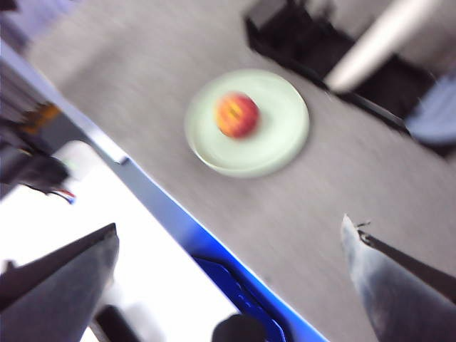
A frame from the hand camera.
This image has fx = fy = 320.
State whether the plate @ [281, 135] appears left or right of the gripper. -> Right.
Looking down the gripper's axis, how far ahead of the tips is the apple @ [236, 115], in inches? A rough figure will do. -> 15in.
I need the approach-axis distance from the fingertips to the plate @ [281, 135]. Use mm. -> 406mm.
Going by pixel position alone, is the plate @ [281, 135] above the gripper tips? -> Yes.
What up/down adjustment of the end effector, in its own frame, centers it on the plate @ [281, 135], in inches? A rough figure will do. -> 3in down.
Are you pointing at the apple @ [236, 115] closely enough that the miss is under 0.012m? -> No.
